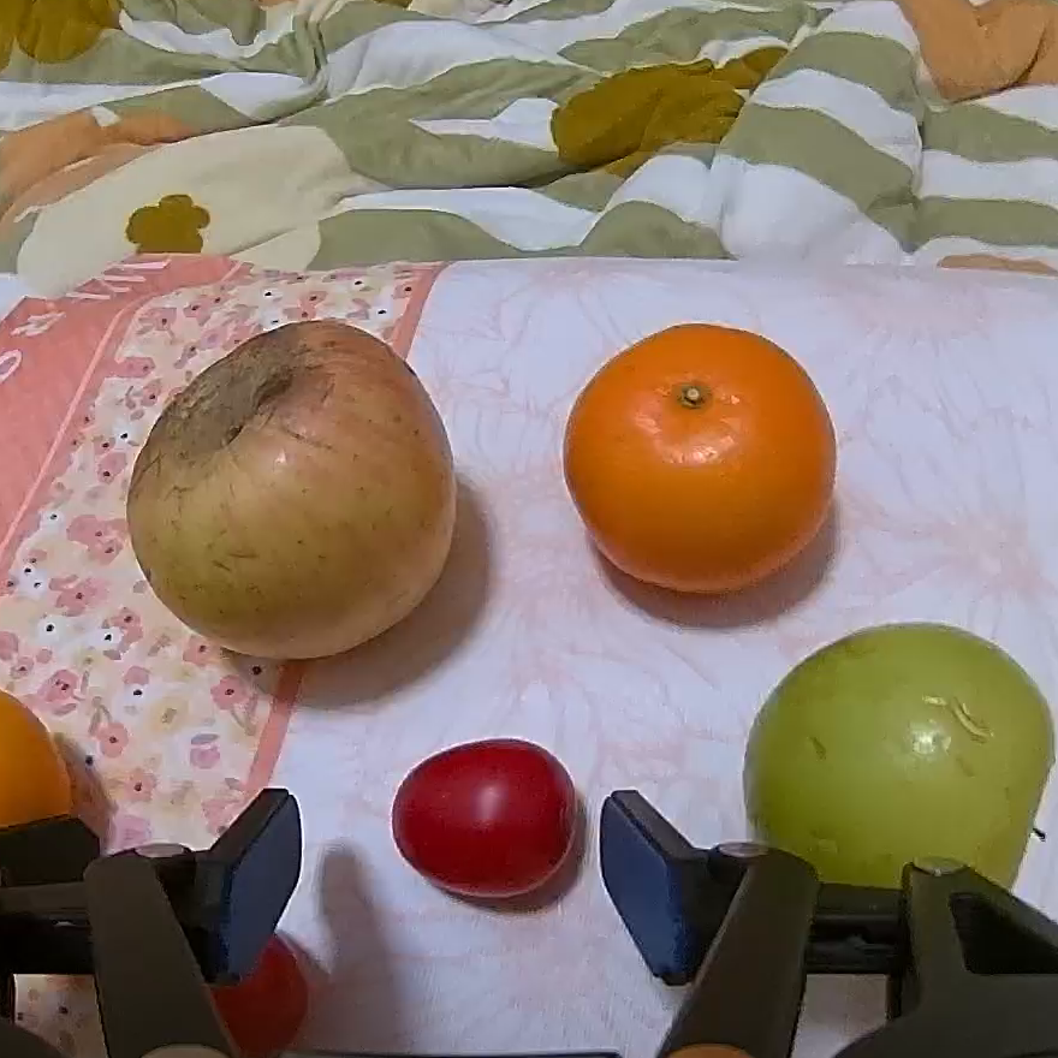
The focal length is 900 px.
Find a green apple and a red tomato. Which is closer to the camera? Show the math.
Green apple: at (898, 754), depth ≈ 12.1 cm
Red tomato: at (487, 816), depth ≈ 15.6 cm
Depths: 12.1 < 15.6
Closer to the camera: green apple
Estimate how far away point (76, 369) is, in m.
0.29
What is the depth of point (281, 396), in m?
0.17
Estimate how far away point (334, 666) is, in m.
0.20
